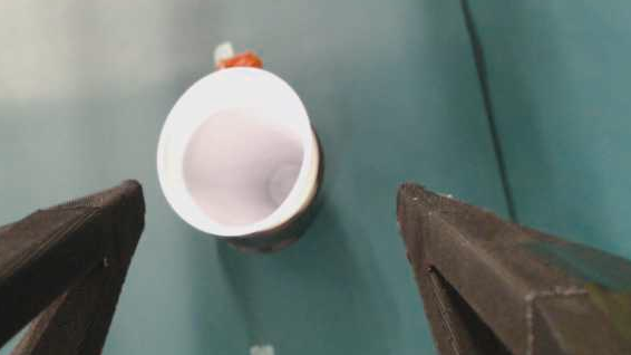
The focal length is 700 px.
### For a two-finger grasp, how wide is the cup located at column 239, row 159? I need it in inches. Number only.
3.1

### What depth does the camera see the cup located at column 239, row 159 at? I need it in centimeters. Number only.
37.9

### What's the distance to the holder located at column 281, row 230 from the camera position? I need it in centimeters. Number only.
35.4

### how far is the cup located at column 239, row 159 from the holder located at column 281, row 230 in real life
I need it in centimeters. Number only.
5.1

